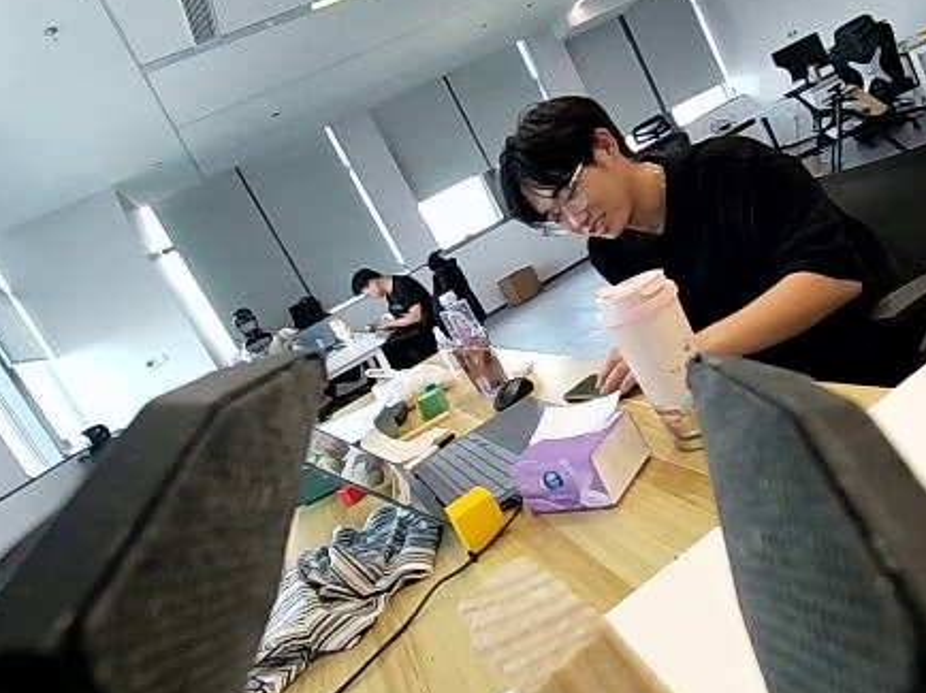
the purple tissue box @ (x=581, y=472) long side	14.5 cm
the purple tissue box @ (x=581, y=472) measured width	7.3 cm
dist the striped cloth @ (x=338, y=587) to the purple tissue box @ (x=581, y=472)	30.6 cm
